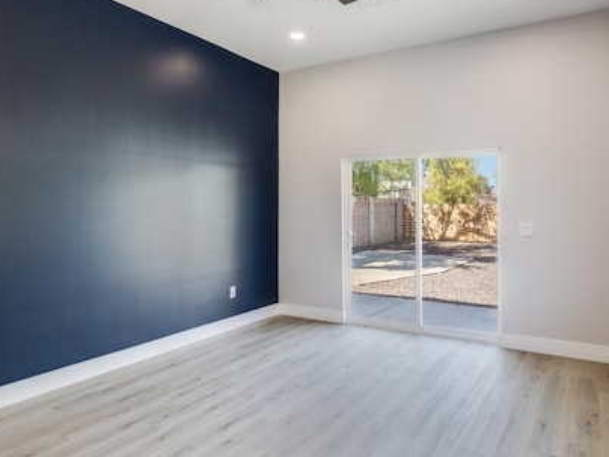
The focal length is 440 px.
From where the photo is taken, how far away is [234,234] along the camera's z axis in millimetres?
5181

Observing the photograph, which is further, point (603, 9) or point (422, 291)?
point (422, 291)

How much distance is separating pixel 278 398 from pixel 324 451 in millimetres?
779

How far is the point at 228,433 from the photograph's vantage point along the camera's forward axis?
2.81 meters

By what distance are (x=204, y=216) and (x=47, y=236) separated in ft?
5.23

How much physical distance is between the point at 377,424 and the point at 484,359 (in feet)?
5.30

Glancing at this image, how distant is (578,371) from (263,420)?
265 cm

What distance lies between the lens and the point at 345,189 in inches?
213

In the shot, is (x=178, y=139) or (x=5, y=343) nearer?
(x=5, y=343)

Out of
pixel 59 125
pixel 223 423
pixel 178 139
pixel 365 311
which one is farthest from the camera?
pixel 365 311

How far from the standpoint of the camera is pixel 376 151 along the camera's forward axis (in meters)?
5.11

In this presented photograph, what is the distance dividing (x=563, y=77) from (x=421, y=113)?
1.41m

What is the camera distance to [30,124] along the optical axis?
11.0 ft

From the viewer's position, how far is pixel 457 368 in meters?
3.79

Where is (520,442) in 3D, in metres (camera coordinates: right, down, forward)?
(1.27, 1.25, 2.59)

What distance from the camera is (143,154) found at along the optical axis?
13.6ft

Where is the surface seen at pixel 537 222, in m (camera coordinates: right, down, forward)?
(2.25, -0.06, 4.13)

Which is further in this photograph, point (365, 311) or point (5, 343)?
point (365, 311)

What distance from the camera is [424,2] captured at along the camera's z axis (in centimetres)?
367

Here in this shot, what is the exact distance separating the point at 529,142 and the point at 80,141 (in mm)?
4055

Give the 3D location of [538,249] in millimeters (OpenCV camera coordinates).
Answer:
(2260, 200, 4136)

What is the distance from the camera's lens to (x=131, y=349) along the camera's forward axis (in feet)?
13.5

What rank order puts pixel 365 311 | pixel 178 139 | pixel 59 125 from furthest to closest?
pixel 365 311 > pixel 178 139 > pixel 59 125
